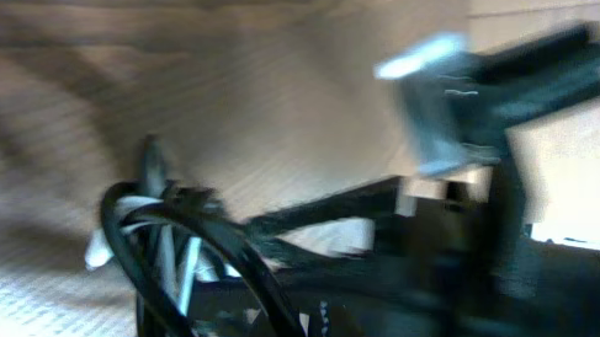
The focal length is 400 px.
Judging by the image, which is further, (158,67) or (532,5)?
(532,5)

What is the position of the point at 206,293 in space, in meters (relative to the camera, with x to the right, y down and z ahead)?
(-0.032, 0.043, 0.137)

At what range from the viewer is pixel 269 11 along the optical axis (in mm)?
259

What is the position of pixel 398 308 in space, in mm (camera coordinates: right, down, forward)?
(29, 41, 115)

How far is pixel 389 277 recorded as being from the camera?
122 mm

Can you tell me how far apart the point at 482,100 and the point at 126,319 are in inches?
7.12

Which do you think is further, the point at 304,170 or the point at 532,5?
the point at 532,5

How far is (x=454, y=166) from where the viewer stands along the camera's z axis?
114 mm

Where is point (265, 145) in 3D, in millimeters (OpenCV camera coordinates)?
(-23, -15, 268)

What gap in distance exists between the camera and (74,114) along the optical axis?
163mm

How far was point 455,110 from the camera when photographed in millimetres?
110

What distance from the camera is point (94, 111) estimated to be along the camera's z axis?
169 millimetres

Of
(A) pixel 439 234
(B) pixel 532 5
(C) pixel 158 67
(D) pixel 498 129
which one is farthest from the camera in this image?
(B) pixel 532 5

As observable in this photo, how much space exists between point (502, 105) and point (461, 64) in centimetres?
1.5

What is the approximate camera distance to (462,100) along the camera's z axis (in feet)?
0.35

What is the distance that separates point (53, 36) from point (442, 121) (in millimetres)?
145

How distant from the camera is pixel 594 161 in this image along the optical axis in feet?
2.30

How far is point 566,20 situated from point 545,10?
0.117 ft

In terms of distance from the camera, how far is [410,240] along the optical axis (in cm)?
13.3

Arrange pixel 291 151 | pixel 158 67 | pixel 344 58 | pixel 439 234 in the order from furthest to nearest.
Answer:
pixel 344 58 > pixel 291 151 > pixel 158 67 > pixel 439 234

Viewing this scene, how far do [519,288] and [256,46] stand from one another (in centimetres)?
19.8

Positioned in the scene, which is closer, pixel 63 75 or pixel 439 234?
pixel 439 234

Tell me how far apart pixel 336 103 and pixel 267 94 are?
9.5 centimetres
